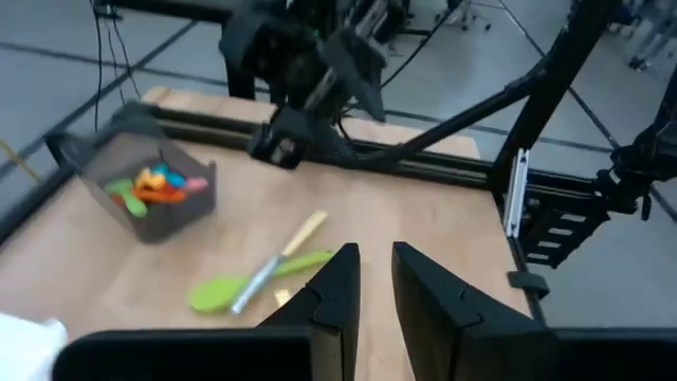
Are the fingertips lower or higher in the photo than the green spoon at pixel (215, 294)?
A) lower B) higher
B
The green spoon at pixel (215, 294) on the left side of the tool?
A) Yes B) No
A
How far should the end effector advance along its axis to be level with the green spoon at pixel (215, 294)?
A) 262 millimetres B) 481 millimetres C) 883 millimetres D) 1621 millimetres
A
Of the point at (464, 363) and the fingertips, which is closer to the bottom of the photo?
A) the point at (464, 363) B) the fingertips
A
